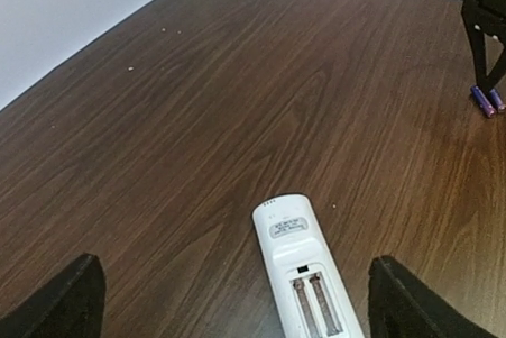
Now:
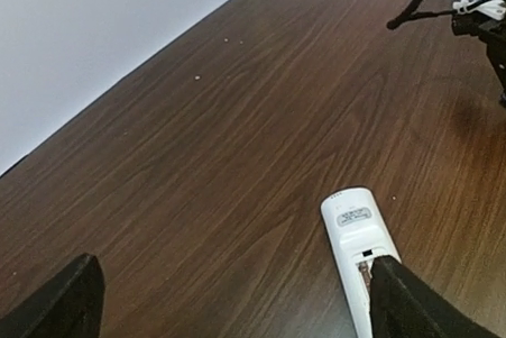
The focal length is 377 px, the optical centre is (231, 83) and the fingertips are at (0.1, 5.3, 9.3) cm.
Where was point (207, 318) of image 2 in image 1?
[129, 333]
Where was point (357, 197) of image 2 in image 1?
[292, 205]
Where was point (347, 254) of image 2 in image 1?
[280, 270]
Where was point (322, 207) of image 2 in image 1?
[254, 215]
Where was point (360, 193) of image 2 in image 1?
[296, 201]
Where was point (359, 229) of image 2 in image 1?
[294, 242]
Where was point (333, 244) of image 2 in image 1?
[266, 258]
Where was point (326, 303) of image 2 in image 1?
[257, 322]
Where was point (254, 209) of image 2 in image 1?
[180, 214]
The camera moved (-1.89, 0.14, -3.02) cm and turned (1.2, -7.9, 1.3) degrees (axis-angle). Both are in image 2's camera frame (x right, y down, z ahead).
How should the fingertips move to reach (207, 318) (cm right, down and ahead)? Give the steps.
Same point in image 1: (129, 333)
Lens distortion: too large to triangulate
Depth by eye ≈ 25.4 cm
Right of the camera ≈ -1.9 cm
Down from the camera ≈ 18.2 cm
From the fingertips = (right, down, depth) - fingertips = (-1.9, 18.2, 25.4) - (0.1, 5.3, 9.3) = (-2.0, 12.9, 16.1) cm
Would the fingertips close on that exact spot? no
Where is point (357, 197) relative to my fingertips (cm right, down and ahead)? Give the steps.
Same point in image 1: (292, 205)
Lens distortion: too large to triangulate
Depth by eye ≈ 28.7 cm
Right of the camera ≈ 10.3 cm
Down from the camera ≈ 9.3 cm
From the fingertips = (right, down, depth) - fingertips = (10.3, 9.3, 28.7) - (0.1, 5.3, 9.3) = (10.2, 4.0, 19.4) cm
Would the fingertips close on that exact spot? no
